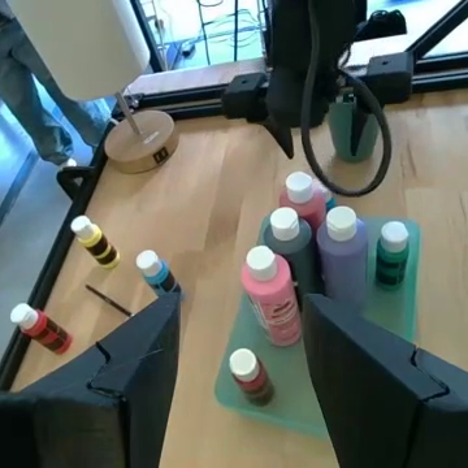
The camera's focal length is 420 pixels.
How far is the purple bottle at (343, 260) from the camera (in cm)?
41.1
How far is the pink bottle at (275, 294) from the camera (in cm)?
42.0
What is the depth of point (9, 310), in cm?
180.2
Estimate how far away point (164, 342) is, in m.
0.082
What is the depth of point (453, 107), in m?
0.654
